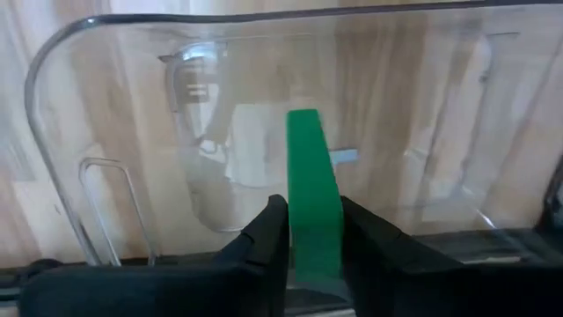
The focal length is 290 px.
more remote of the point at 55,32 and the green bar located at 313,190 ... the point at 55,32
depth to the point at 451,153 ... 24 centimeters
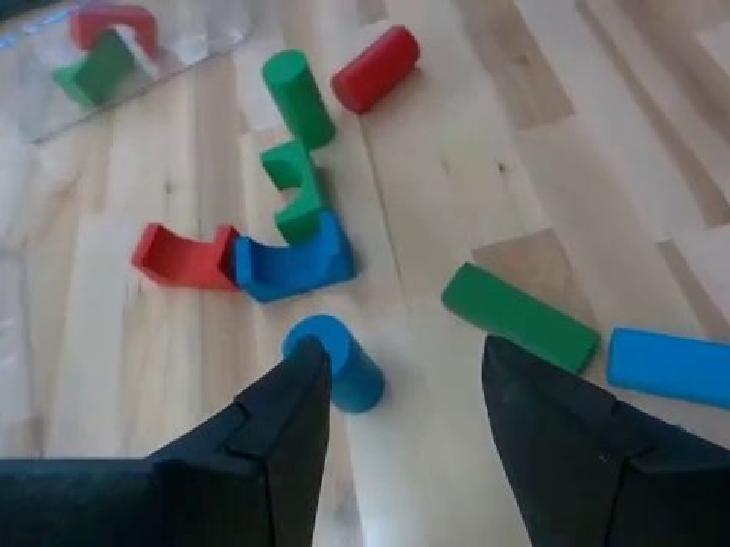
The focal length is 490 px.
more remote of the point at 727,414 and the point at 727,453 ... the point at 727,414
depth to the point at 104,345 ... 30 centimeters
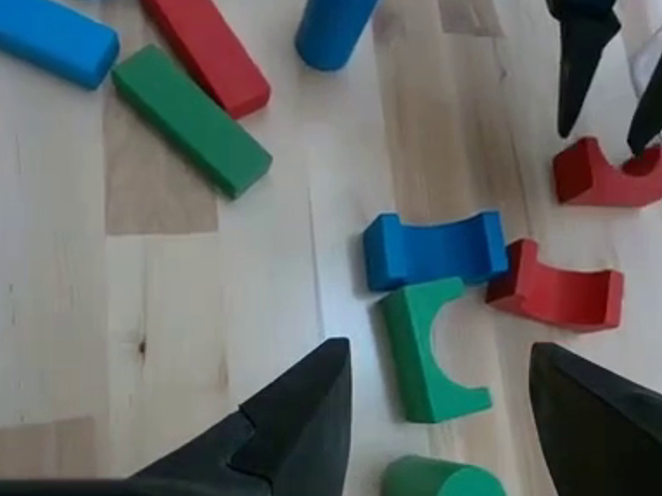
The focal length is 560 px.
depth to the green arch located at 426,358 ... 23 centimeters
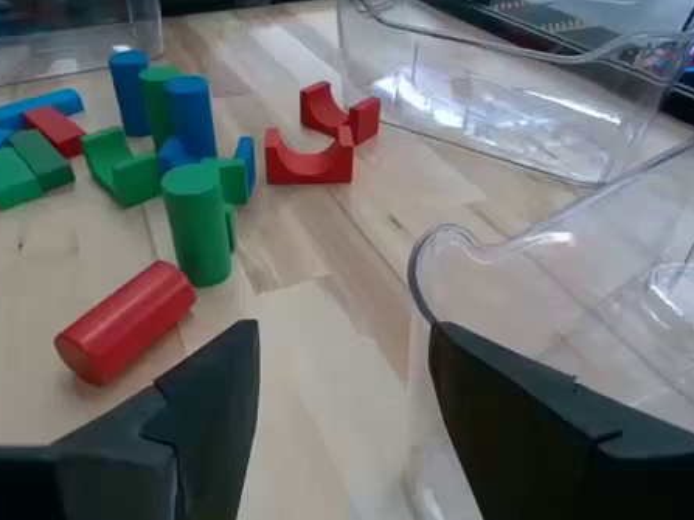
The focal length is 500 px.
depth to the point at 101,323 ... 22 centimeters
